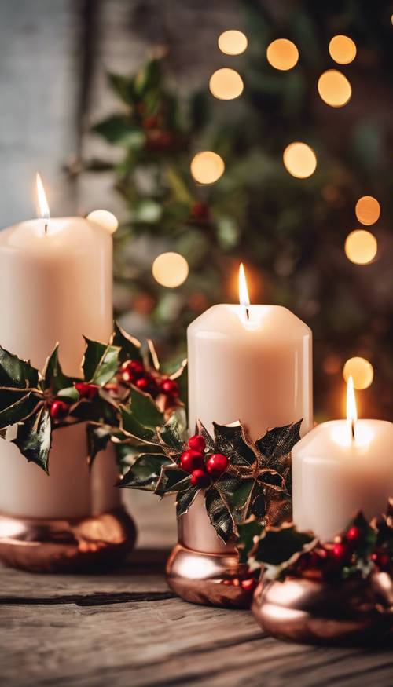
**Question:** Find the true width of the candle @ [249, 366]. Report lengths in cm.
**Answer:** Around 8 cm across.

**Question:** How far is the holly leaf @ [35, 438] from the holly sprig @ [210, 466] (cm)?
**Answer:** It's about 11 cm.

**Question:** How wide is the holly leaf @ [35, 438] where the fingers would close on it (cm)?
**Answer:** I'd put it at 2 cm.

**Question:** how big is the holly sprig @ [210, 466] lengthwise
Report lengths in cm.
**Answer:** Around 10 cm, longest side.

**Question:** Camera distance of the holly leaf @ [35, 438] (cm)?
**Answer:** The camera is 78 cm from the holly leaf @ [35, 438].

